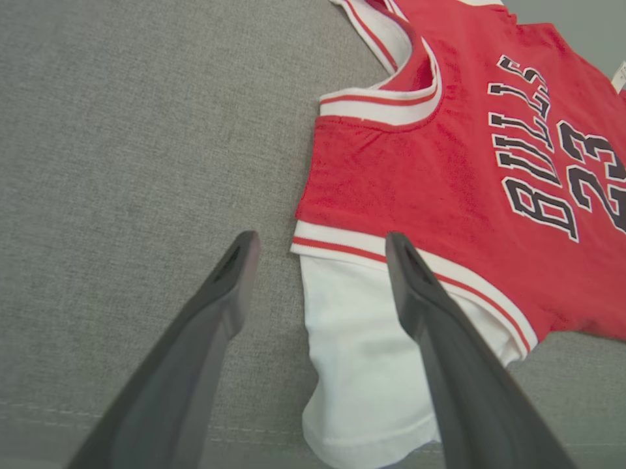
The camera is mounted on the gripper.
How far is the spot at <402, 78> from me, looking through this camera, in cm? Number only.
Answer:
18
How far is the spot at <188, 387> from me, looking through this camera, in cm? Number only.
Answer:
7
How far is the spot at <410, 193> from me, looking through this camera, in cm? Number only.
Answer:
17
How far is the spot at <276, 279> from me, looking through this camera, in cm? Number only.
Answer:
15
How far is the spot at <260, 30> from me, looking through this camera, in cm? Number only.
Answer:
18
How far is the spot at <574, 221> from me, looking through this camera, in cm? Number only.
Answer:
22
